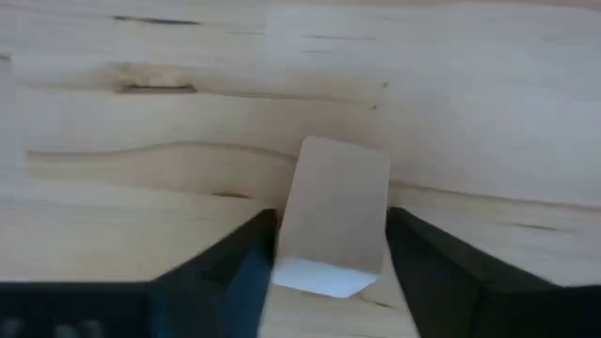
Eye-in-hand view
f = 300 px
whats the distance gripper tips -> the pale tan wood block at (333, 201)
25mm
